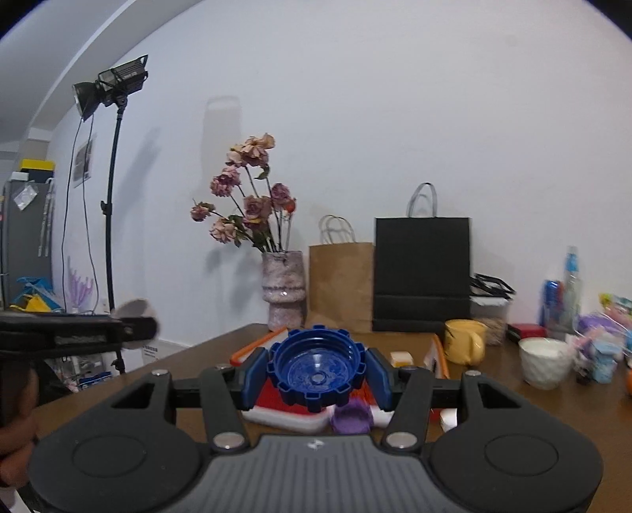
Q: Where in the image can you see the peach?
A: There isn't a peach in this view.
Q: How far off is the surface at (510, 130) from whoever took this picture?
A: 654 millimeters
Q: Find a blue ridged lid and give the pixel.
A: (316, 369)
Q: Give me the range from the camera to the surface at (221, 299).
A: 1097 millimeters
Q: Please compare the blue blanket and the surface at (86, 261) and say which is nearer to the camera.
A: I don't see any blue blanket in this image.
